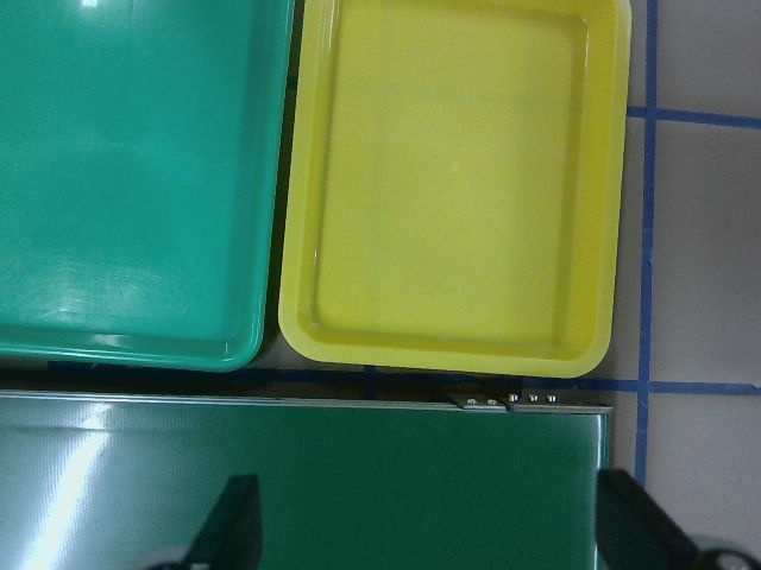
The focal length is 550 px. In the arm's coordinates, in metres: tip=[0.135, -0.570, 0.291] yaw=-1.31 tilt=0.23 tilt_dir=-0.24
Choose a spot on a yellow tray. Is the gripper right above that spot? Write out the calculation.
Yellow tray: pixel (456, 196)
Spot straight below the gripper: (360, 387)
Offset right in the image ≈ 0.081 m
Offset up in the image ≈ 0.155 m
Image right, in the arm's axes = (cos(yaw), sin(yaw)) = (cos(-1.31), sin(-1.31)) = (0.258, -0.966)
Image up, in the arm's axes = (-sin(yaw), cos(yaw)) = (0.966, 0.258)
Move = offset right · image right + offset up · image up = 0.081 · (0.258, -0.966) + 0.155 · (0.966, 0.258) = (0.171, -0.038) m
Goal = tip + move = (0.135, -0.570) + (0.171, -0.038) = (0.306, -0.608) m
Length of the move = √(0.171² + (-0.038)²) = 0.175 m
Lined up (within 0.02 m)? 0.175 ≥ 0.02, so no
